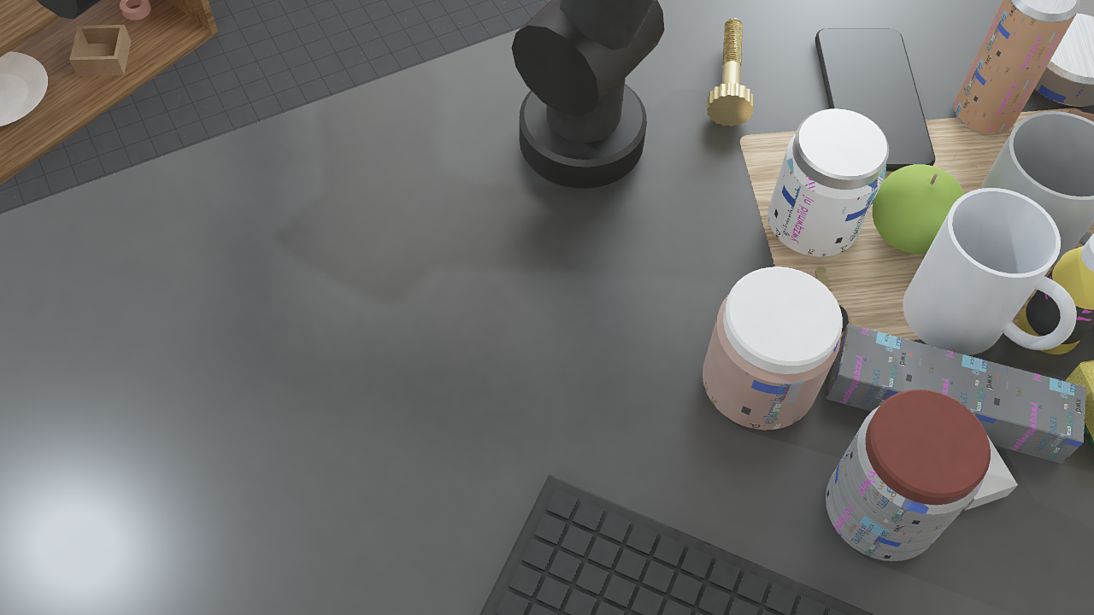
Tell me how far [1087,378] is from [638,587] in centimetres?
35.1

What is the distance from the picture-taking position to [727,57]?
936 millimetres

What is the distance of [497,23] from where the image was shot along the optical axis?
227.6 cm

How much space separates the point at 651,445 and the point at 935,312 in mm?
227

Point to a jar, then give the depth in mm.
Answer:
[908,474], 643 mm

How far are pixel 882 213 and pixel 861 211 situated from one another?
0.102 feet

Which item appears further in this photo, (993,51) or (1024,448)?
(993,51)

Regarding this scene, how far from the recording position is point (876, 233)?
0.870 m

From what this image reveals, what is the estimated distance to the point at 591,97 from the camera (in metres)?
0.792

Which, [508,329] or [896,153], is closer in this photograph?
[508,329]

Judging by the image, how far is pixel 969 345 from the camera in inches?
31.46

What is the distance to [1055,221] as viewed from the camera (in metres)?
0.806

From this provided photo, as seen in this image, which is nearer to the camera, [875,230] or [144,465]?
[144,465]

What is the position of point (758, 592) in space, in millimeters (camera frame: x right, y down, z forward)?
(134, 181, 697)

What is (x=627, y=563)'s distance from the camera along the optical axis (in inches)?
27.76

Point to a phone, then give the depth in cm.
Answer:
[876, 88], 94.3 cm

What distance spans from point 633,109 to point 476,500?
346 millimetres

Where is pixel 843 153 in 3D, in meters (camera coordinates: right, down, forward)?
(0.212, -0.110, 0.785)

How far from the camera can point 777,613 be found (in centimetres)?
69.3
